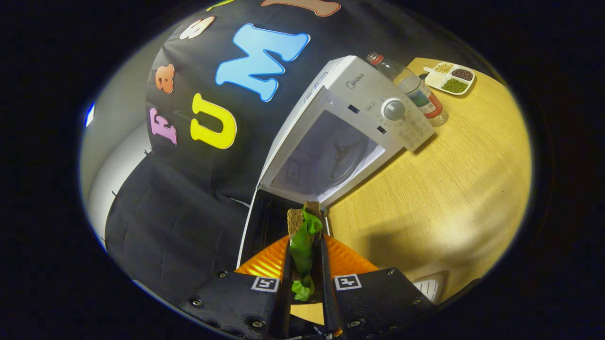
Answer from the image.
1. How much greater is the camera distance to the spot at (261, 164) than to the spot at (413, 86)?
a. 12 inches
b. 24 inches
b.
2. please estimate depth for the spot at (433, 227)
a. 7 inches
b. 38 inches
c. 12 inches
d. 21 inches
a.
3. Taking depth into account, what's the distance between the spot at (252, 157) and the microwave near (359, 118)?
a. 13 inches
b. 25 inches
b.
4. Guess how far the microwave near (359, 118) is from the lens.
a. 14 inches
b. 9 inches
b.
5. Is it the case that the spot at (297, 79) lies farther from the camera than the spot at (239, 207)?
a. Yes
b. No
b.
